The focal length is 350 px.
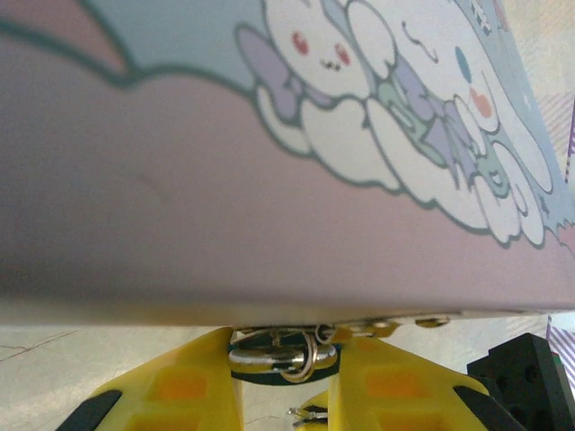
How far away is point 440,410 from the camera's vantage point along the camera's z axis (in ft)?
0.188

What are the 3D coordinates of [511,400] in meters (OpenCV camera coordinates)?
(0.094, 0.076, 0.144)

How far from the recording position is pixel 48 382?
118 millimetres

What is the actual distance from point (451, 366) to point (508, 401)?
0.180 meters

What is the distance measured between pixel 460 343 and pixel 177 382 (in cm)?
31.5

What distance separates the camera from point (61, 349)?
12.0 cm

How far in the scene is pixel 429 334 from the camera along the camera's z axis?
277 millimetres

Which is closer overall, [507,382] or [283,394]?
[507,382]

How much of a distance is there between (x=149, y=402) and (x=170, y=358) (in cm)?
1.4

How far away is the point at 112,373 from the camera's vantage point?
131mm

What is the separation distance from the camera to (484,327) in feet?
1.127

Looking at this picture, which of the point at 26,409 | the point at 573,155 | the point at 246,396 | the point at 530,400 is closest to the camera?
the point at 26,409

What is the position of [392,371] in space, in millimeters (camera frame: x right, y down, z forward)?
(22, 31, 70)

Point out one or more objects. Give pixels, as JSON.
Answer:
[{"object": "padlock", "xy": [296, 117]}]

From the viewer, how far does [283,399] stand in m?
0.188

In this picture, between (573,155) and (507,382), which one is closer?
(507,382)

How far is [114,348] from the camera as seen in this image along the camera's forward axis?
13.1 centimetres

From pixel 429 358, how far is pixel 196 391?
26.7 cm
